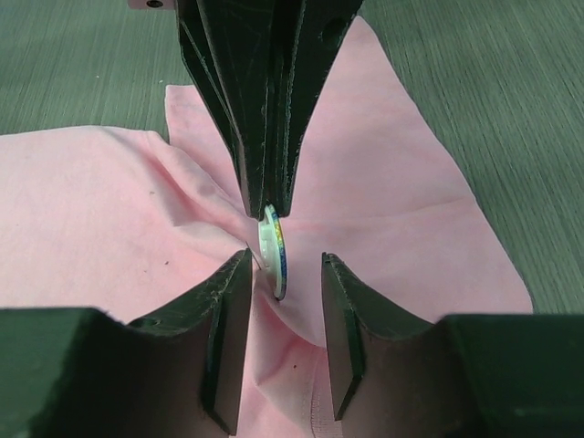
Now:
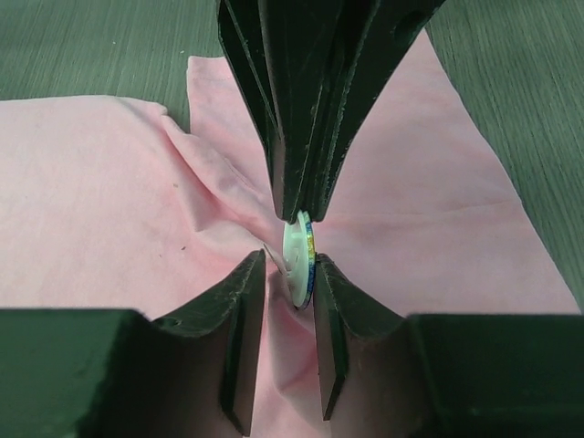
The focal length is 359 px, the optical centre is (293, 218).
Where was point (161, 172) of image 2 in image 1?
[143, 193]
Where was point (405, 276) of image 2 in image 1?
[373, 275]
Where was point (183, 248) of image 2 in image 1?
[167, 263]
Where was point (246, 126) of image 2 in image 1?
[222, 145]
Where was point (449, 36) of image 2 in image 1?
[405, 52]
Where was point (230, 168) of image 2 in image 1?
[207, 185]
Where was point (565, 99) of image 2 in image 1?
[511, 102]
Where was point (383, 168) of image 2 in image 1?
[349, 176]
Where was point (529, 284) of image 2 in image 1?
[486, 273]
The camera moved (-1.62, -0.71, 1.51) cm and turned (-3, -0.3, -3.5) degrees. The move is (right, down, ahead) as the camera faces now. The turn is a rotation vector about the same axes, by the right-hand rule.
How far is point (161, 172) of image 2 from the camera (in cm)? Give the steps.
Match in image 1: (143, 193)
Lens distortion: small
Corrected for the turn = (143, 193) rotated by (3, 0.3, 3.5) degrees = (147, 165)
Shift in x = 147 − 161 = -14 px
Pixels from centre = 147 − 293 = -146 px
Depth = (focal length × move right − pixels from centre × move ahead) ÷ shift = (359 × (-1.62) − (-146) × 1.51) ÷ (-14) = (-581.58 − (-220.46)) ÷ (-14) = -361.12 ÷ (-14) = 25.8 cm
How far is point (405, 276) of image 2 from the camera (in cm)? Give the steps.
Match in image 1: (373, 275)
Lens distortion: small
Corrected for the turn = (373, 275) rotated by (3, 0.3, 3.5) degrees = (371, 261)
Shift in x = 371 − 405 = -34 px
Pixels from centre = 371 − 293 = 78 px
Depth = (focal length × move right − pixels from centre × move ahead) ÷ shift = (359 × (-1.62) − 78 × 1.51) ÷ (-34) = (-581.58 − 117.78) ÷ (-34) = -699.36 ÷ (-34) = 20.6 cm
